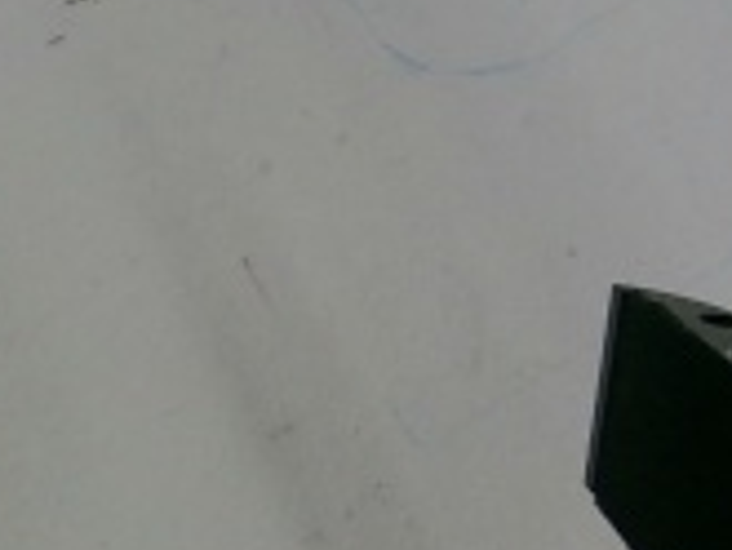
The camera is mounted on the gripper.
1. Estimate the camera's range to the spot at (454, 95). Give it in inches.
10.5 inches, roughly.
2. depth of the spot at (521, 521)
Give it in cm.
24.4 centimetres, roughly.
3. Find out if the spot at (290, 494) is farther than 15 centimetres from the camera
Yes.
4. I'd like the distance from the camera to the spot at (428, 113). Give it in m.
0.265 metres.
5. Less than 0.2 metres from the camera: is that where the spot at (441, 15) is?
No.
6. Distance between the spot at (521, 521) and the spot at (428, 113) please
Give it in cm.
Somewhere around 10.7 centimetres.
